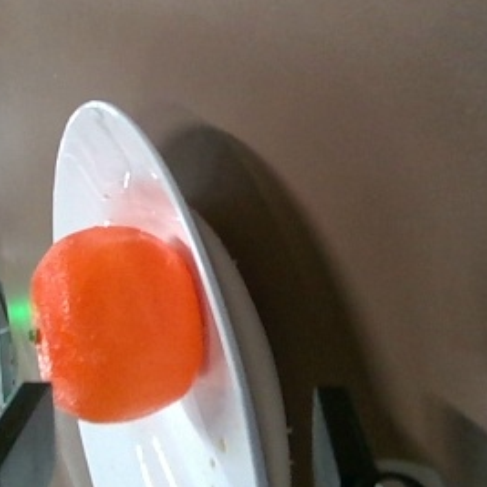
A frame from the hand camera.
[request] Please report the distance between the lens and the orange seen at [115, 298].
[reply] Looks like 24.7cm.
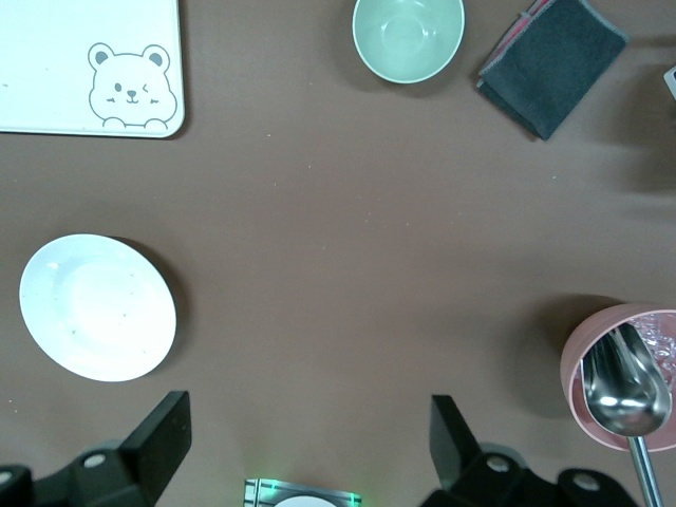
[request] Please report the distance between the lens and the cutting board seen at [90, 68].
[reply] Looks like 51.1cm.
